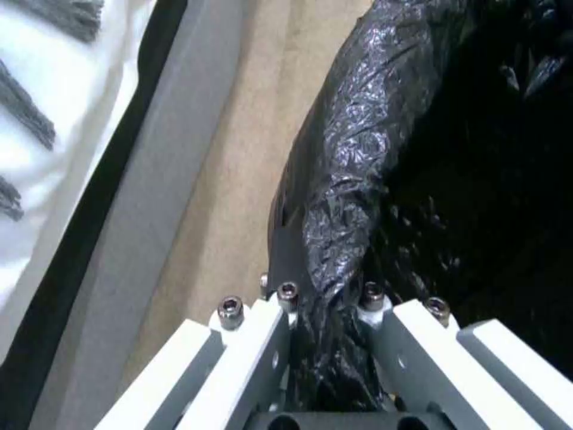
depth at the point at (139, 259) - 19.9 inches.
camera-to-point at (152, 115) distance - 19.0 inches.
the point at (99, 253) z distance from camera - 16.2 inches.
camera distance difference the point at (212, 147) vs the point at (110, 217) - 10.4 inches.
